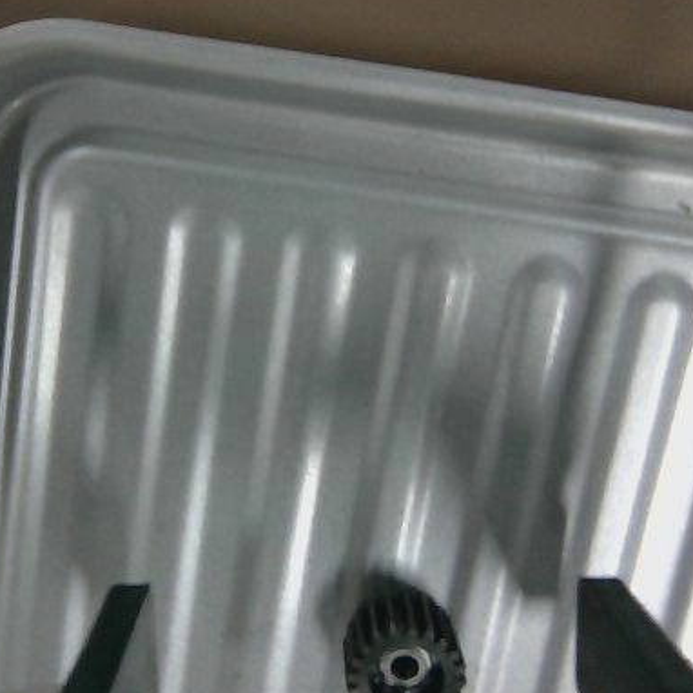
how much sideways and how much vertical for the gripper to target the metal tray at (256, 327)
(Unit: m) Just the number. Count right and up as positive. (-0.019, 0.055)
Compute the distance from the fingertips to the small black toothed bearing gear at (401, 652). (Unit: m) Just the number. 0.013
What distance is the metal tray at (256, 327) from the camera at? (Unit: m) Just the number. 0.150
